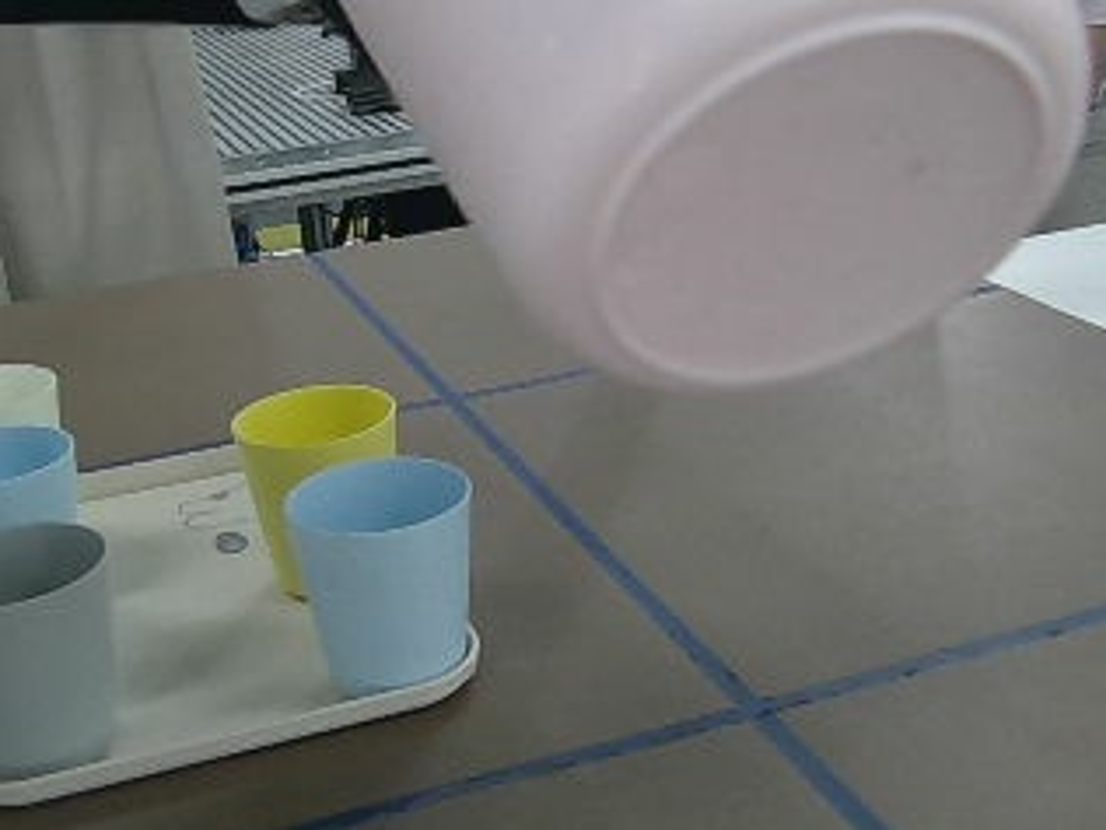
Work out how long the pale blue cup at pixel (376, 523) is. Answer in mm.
96 mm
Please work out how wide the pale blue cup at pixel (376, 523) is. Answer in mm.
66 mm
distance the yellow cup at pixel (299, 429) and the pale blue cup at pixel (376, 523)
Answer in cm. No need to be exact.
11 cm
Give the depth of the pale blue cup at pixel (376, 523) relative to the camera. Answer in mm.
691 mm
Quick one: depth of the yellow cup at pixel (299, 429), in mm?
780 mm
